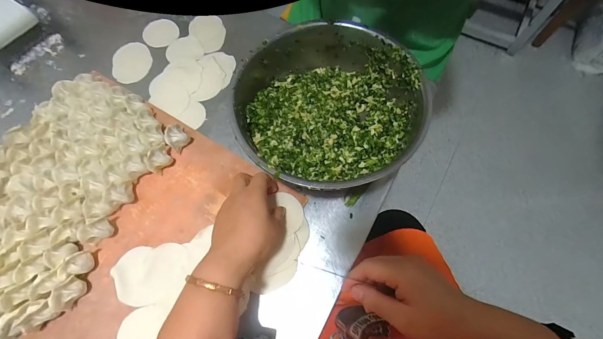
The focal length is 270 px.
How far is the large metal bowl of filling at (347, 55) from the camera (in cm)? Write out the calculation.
Endpoints: (231, 103), (431, 103)
Physical size ≈ 30.8 cm
Size in the image = 431 - 231 = 200 px
Distance = focal length · physical size / size in the image = 270 · 30.8 / 200 = 41.6 cm
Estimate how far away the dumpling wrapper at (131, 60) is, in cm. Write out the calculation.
Endpoints: (131, 42), (131, 83)
Physical size ≈ 8.0 cm
Size in the image = 83 - 42 = 41 px
Distance = focal length · physical size / size in the image = 270 · 8.0 / 41 = 52.7 cm
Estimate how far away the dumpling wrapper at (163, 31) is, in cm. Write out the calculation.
Endpoints: (142, 33), (179, 33)
Physical size ≈ 7.8 cm
Size in the image = 179 - 142 = 37 px
Distance = focal length · physical size / size in the image = 270 · 7.8 / 37 = 56.9 cm
